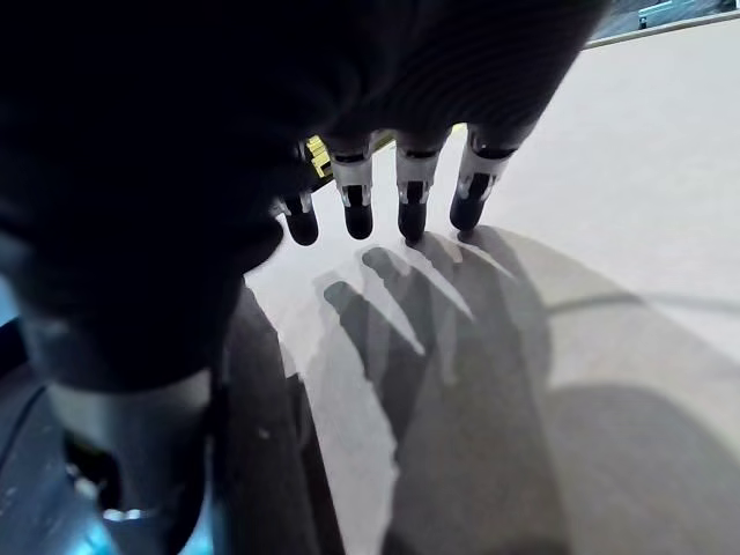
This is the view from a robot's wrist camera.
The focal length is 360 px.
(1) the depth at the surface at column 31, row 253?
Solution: 4.0 cm.
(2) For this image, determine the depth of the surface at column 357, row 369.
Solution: 12.4 cm.
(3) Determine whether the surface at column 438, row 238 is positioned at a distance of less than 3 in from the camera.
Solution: No.
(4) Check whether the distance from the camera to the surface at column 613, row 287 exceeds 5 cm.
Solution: Yes.
